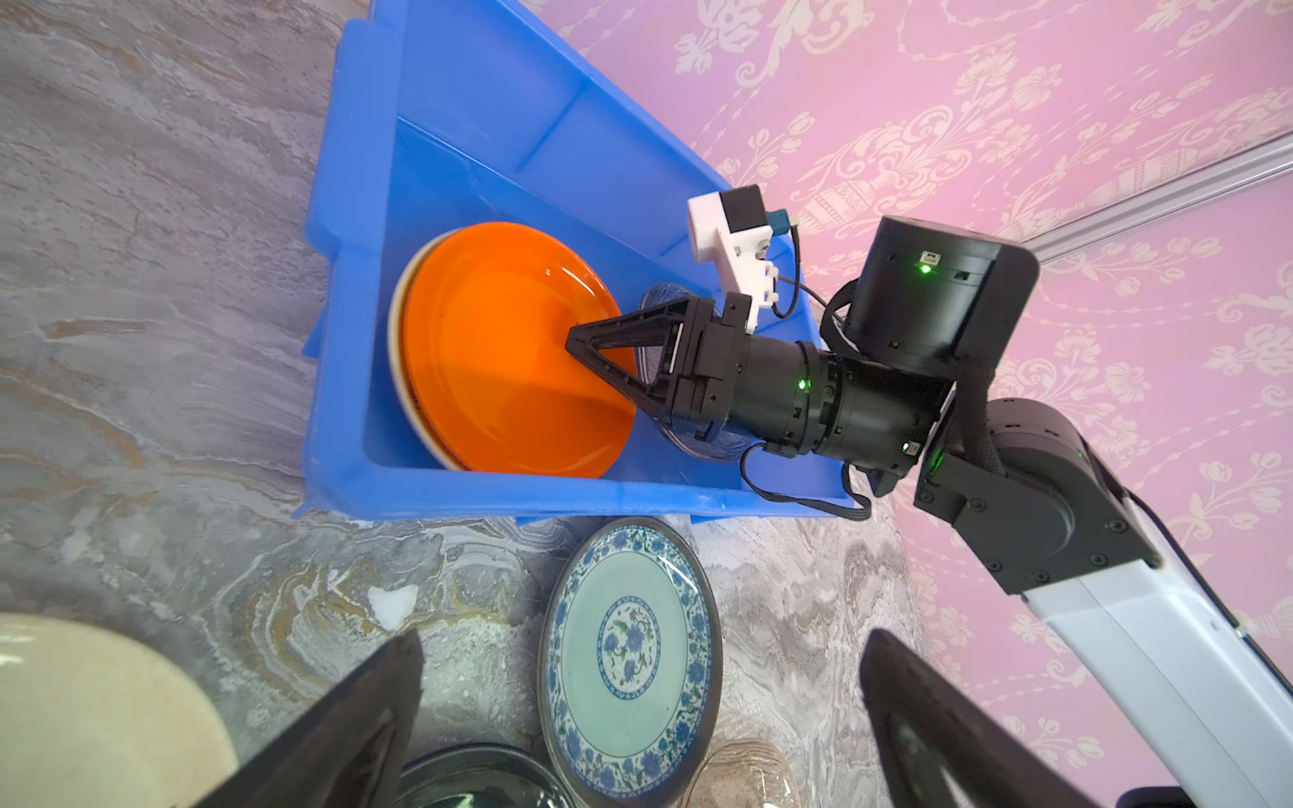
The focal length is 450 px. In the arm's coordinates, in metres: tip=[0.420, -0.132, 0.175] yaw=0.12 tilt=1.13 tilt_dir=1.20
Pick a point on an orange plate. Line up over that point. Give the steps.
Orange plate: pixel (502, 350)
Where the gripper would land: (381, 645)
Offset right in the image ~ 0.025 m
Offset up in the image ~ 0.141 m
Image right, in the arm's axes = (cos(yaw), sin(yaw)) = (cos(0.12), sin(0.12)) = (0.993, 0.120)
Image up, in the arm's axes = (-sin(yaw), cos(yaw)) = (-0.120, 0.993)
Move = offset right * image right + offset up * image up = 0.025 * (0.993, 0.120) + 0.141 * (-0.120, 0.993) = (0.008, 0.143) m
New position = tip + move = (0.420, -0.132) + (0.008, 0.143) = (0.428, 0.011) m
Distance to move = sqrt(0.008**2 + 0.143**2) = 0.143 m
Lined up before moving (within 0.02 m)? 0.143 >= 0.02, so no
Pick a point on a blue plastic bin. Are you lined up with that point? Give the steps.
Blue plastic bin: pixel (489, 104)
Where the gripper would land: (381, 645)
Offset right in the image ~ -0.020 m, after correcting for the viewing angle (in raw pixels, the point is right of the landing spot)
Offset up in the image ~ 0.268 m
Image right, in the arm's axes = (cos(yaw), sin(yaw)) = (cos(0.12), sin(0.12)) = (0.993, 0.120)
Image up, in the arm's axes = (-sin(yaw), cos(yaw)) = (-0.120, 0.993)
Move = offset right * image right + offset up * image up = -0.020 * (0.993, 0.120) + 0.268 * (-0.120, 0.993) = (-0.052, 0.264) m
New position = tip + move = (0.420, -0.132) + (-0.052, 0.264) = (0.368, 0.132) m
Distance to move = sqrt((-0.052)**2 + 0.264**2) = 0.269 m
Lined up (within 0.02 m)? 0.269 >= 0.02, so no
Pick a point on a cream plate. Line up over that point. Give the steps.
Cream plate: pixel (396, 328)
Where the gripper would land: (381, 645)
Offset right in the image ~ -0.032 m, after correcting for the viewing angle (in raw pixels, the point is right of the landing spot)
Offset up in the image ~ 0.125 m
Image right, in the arm's axes = (cos(yaw), sin(yaw)) = (cos(0.12), sin(0.12)) = (0.993, 0.120)
Image up, in the arm's axes = (-sin(yaw), cos(yaw)) = (-0.120, 0.993)
Move = offset right * image right + offset up * image up = -0.032 * (0.993, 0.120) + 0.125 * (-0.120, 0.993) = (-0.047, 0.120) m
New position = tip + move = (0.420, -0.132) + (-0.047, 0.120) = (0.373, -0.012) m
Distance to move = sqrt((-0.047)**2 + 0.120**2) = 0.129 m
Lined up before moving (within 0.02 m)? 0.129 >= 0.02, so no
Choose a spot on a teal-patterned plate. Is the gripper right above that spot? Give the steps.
Teal-patterned plate: pixel (628, 657)
Where the gripper would land: (381, 645)
Offset right in the image ~ 0.145 m
Offset up in the image ~ -0.008 m
Image right, in the arm's axes = (cos(yaw), sin(yaw)) = (cos(0.12), sin(0.12)) = (0.993, 0.120)
Image up, in the arm's axes = (-sin(yaw), cos(yaw)) = (-0.120, 0.993)
Move = offset right * image right + offset up * image up = 0.145 * (0.993, 0.120) + (-0.008) * (-0.120, 0.993) = (0.145, 0.009) m
New position = tip + move = (0.420, -0.132) + (0.145, 0.009) = (0.565, -0.123) m
Distance to move = sqrt(0.145**2 + 0.009**2) = 0.145 m
Lined up (within 0.02 m)? 0.145 >= 0.02, so no
